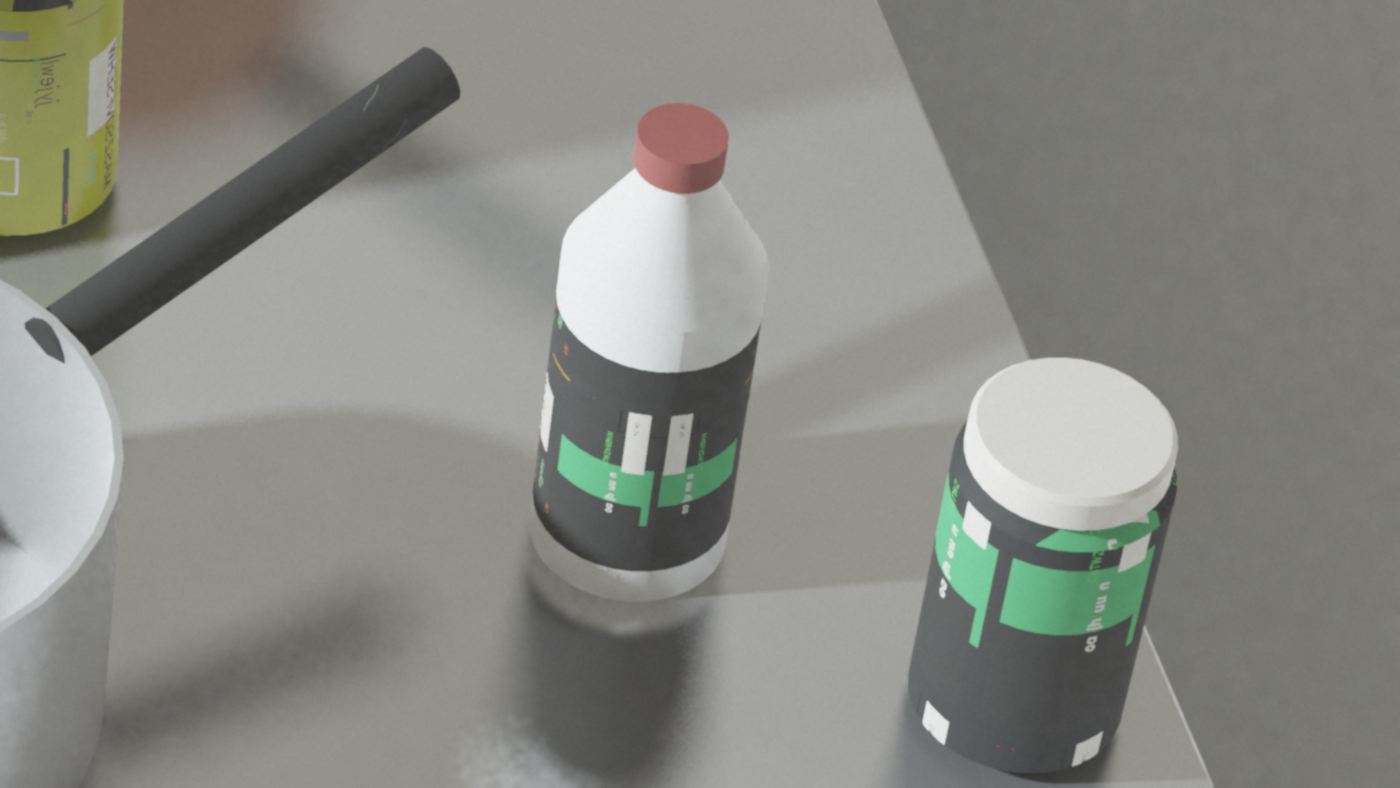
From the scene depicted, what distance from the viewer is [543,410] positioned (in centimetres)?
172.0

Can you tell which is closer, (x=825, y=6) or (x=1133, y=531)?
(x=1133, y=531)

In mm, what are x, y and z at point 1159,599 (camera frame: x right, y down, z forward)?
(227, 101, 2490)

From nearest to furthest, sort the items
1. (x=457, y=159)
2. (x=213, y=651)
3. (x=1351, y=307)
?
(x=213, y=651) < (x=457, y=159) < (x=1351, y=307)

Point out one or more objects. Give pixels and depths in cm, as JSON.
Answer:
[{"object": "bottle", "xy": [650, 370], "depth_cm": 166.3}]

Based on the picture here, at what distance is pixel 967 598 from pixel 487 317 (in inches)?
10.36

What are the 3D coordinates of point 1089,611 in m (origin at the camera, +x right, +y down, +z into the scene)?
(0.127, 0.071, 1.641)

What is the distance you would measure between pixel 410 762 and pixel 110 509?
15.4cm

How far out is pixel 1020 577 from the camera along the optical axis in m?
1.632

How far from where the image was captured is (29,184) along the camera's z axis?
1.814 metres

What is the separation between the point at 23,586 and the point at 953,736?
12.54 inches

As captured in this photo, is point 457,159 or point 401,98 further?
point 457,159

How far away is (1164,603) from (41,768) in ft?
3.203

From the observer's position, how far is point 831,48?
1.965 metres

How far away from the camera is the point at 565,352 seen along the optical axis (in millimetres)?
1682

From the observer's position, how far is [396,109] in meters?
1.701

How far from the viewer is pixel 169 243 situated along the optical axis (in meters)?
1.663

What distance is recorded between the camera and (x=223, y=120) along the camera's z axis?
1.896 metres
